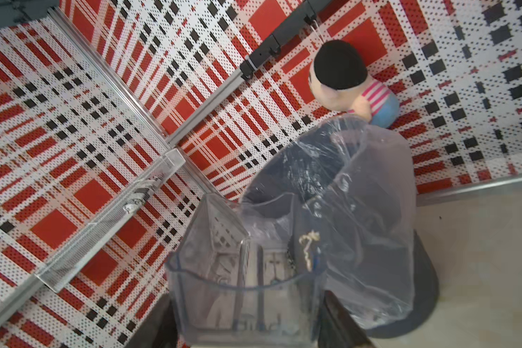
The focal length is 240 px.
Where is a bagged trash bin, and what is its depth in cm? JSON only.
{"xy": [346, 166], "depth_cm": 27.1}
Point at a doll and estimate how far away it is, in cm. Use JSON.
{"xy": [346, 90], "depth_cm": 39.3}
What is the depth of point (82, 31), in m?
0.752
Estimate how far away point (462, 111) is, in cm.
44.5
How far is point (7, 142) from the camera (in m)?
0.596
